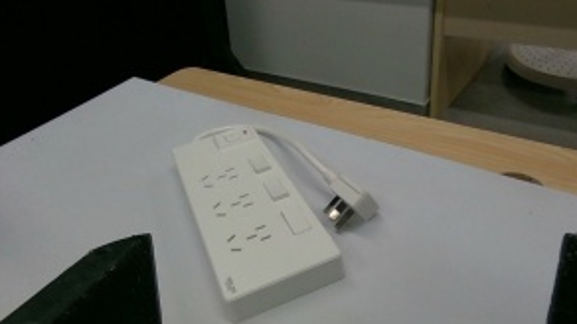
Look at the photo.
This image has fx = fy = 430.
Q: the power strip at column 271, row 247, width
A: Probably around 8.3cm.
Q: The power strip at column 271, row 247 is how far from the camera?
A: Depth: 30.9cm.
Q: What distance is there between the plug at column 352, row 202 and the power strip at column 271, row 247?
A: Around 7.1cm.
